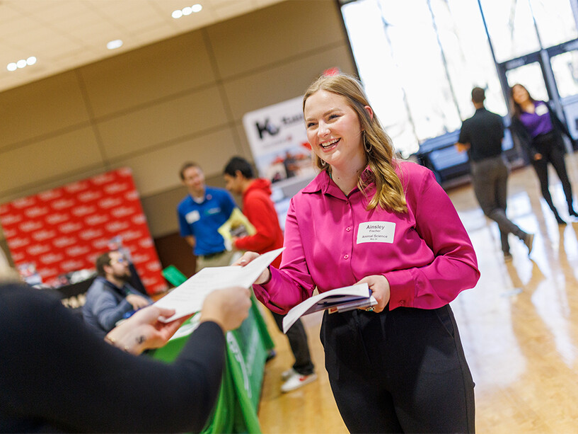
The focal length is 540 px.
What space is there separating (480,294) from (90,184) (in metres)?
6.60

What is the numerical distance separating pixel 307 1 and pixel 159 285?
539cm

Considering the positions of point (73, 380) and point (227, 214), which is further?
point (227, 214)

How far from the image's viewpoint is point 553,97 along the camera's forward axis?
11.4m

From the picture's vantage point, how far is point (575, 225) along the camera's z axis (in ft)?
19.5

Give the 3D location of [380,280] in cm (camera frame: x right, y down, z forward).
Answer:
(23, 16, 142)

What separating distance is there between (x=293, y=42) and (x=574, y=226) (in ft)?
17.4

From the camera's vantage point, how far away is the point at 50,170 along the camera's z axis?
30.9 feet

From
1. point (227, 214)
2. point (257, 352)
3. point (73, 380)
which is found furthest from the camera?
point (227, 214)

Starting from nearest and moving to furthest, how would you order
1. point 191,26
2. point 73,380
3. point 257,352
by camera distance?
point 73,380 → point 257,352 → point 191,26

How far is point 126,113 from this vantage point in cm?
925

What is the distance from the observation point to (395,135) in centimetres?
1119

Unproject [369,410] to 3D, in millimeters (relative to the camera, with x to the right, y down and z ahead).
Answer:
(223, 537, 1528)

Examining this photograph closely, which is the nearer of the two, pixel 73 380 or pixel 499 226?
pixel 73 380

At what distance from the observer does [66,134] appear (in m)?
9.31

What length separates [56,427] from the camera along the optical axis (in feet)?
2.39

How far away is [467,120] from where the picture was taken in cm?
530

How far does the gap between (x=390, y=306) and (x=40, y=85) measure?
929 centimetres

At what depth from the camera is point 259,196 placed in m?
3.95

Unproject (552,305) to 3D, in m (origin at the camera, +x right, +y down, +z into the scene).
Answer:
(1.89, 0.64, 4.05)

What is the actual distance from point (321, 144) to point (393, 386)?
2.37 feet

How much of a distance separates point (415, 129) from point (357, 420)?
1029cm

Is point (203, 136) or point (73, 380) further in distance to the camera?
point (203, 136)
